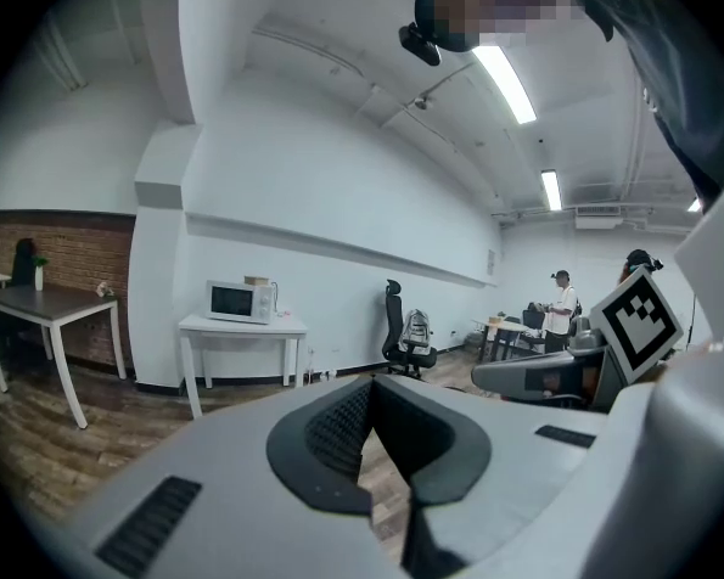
Which object, the spot at pixel [304, 136] or the spot at pixel [234, 309], has more distance to the camera? Answer: spot at pixel [304, 136]
how far away is the spot at pixel [267, 232] from the camera in this shot
Use m. Number only. Answer: 1.51
Which one's nearer, the spot at pixel [307, 370] or the spot at pixel [428, 388]? Answer: spot at pixel [428, 388]
